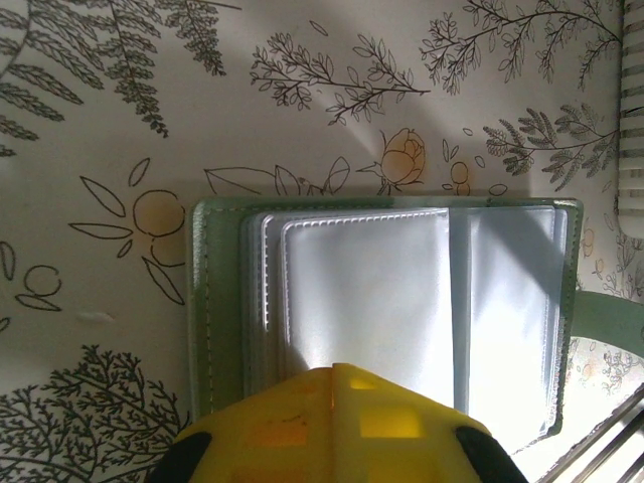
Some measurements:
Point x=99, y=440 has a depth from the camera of 81 millimeters.
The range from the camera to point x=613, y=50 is 187 millimeters.
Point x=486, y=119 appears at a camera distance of 140 millimeters.
